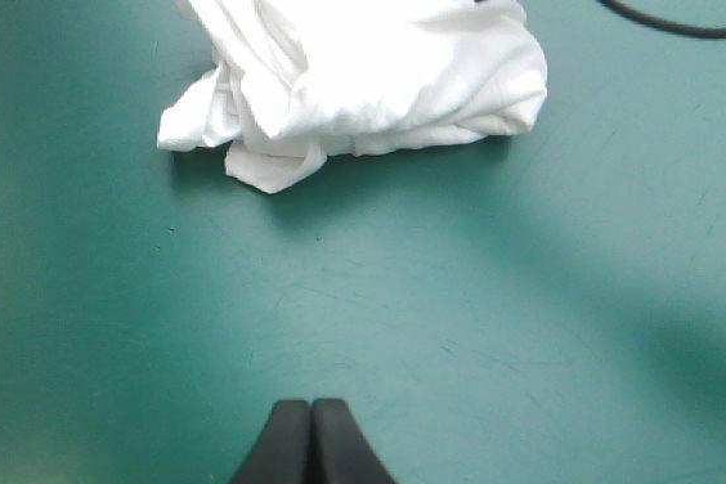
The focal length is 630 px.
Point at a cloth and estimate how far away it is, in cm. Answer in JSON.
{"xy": [318, 80], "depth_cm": 34.0}
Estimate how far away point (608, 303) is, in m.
0.376
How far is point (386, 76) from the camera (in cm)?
36.2
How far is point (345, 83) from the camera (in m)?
0.347
